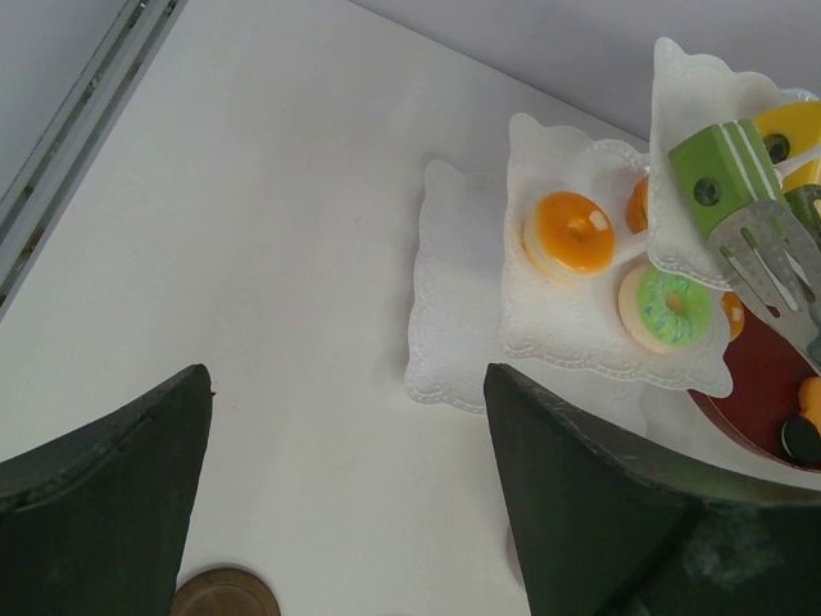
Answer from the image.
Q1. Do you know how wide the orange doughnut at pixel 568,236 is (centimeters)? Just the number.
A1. 6.6

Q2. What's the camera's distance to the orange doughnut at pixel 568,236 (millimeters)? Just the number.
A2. 389

